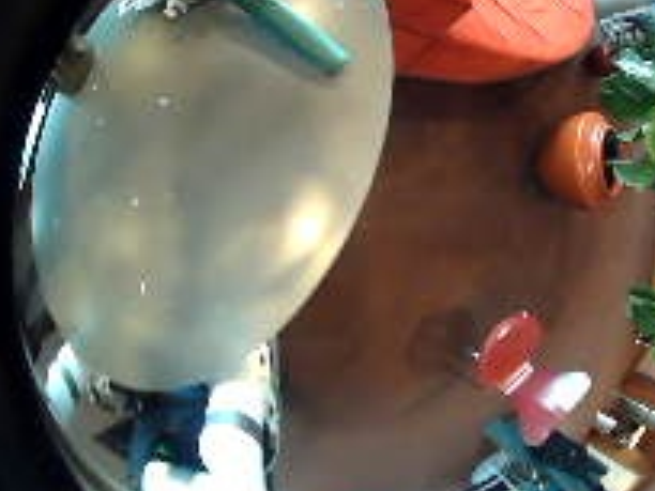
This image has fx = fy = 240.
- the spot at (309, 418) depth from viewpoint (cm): 128.0
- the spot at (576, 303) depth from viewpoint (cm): 142.7
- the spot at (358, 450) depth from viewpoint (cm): 136.4
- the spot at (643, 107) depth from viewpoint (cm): 19.8
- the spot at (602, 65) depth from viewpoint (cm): 80.2
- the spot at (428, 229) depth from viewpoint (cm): 116.3
